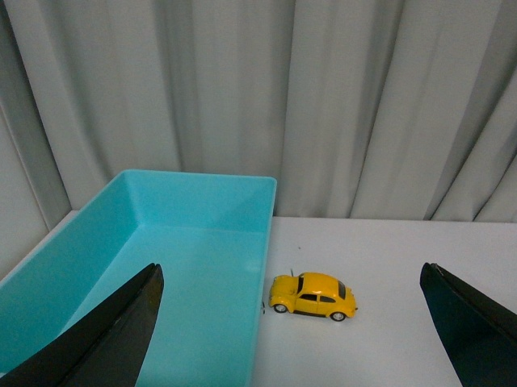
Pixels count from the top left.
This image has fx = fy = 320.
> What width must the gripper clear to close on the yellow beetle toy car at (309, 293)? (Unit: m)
0.050 m
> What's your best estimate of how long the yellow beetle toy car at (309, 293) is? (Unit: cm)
10.1 cm
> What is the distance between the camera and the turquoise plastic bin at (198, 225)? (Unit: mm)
535 mm
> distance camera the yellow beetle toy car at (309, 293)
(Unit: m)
0.377 m
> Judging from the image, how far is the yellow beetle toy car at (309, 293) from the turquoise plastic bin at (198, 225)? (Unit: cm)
23.4 cm
